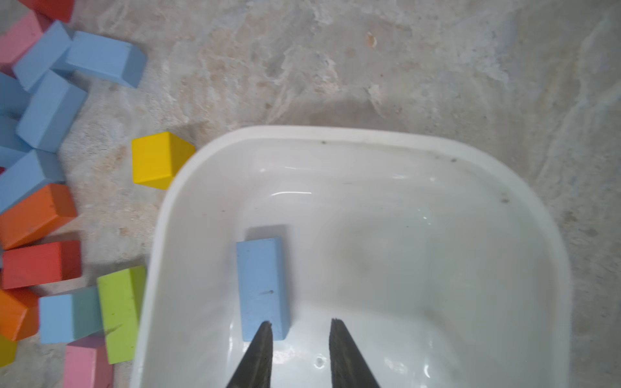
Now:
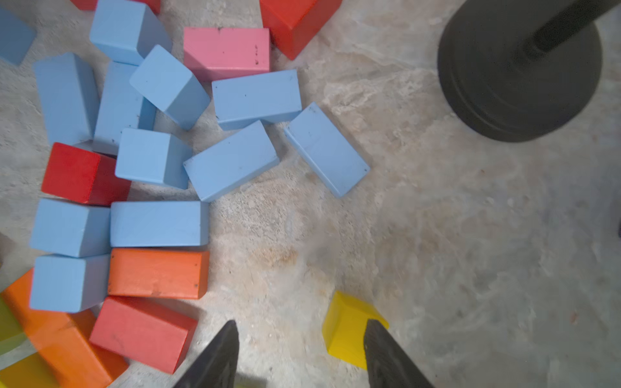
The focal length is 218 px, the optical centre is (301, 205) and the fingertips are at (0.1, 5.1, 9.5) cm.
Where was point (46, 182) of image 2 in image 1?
out of view
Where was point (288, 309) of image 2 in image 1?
[136, 191]
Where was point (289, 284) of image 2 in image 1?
[129, 172]
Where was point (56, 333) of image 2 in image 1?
out of view
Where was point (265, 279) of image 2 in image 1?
[111, 181]
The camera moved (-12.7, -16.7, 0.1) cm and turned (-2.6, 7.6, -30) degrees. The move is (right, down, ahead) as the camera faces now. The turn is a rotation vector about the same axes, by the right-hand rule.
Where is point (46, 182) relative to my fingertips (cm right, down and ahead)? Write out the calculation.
Match in image 1: out of view, so can't triangulate
Estimated depth ≈ 13.9 cm
Right of the camera = (x - centre x) · depth / focal length = (46 - 301) · 13.9 / 218 = -16.3 cm
Down from the camera = (y - centre y) · depth / focal length = (182 - 205) · 13.9 / 218 = -1.5 cm
From the fingertips = (right, down, depth) - fingertips = (-16.3, -1.5, 13.9) - (0.1, 5.1, 9.5) = (-16.4, -6.6, 4.4) cm
Between the fingers? no
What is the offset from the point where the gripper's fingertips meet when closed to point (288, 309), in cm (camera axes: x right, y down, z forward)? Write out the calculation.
Match in image 1: (136, 191)
Lens distortion: small
Without the rotation = (136, 191) rotated by (2.6, -7.6, 30) degrees = (121, 80)
Parallax in y = 80 - 309 = -229 px
Pixels from centre = 80 - 205 = -125 px
Depth = (focal length · move down - pixels from centre · move ahead) / parallax = (218 · (-16.7) - (-125) · 0.1) / (-229) = (-3640.6 - (-12.5)) / (-229) = -3628.1 / (-229) = 15.8 cm
Right of the camera ≈ -0.9 cm
Down from the camera ≈ 7.1 cm
From the fingertips = (right, down, depth) - fingertips = (-0.9, 7.1, 15.8) - (0.1, 5.1, 9.5) = (-1.0, 2.0, 6.3) cm
Between the fingers? no
